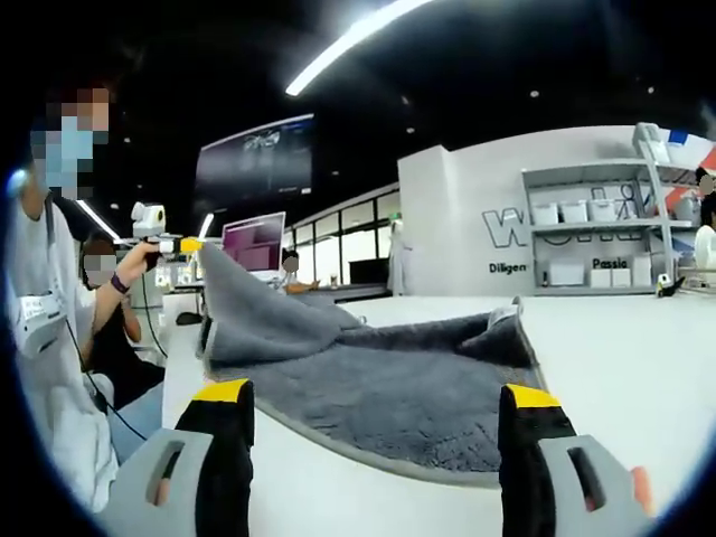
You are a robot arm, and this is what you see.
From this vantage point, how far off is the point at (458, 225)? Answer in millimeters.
2754 millimeters

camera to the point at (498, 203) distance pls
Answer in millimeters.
2461 millimeters

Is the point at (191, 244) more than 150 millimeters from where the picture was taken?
yes

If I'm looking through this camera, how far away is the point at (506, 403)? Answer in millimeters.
81 millimeters

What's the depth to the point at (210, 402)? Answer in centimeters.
7.0 centimeters

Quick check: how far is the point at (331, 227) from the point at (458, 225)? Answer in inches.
125.7 inches

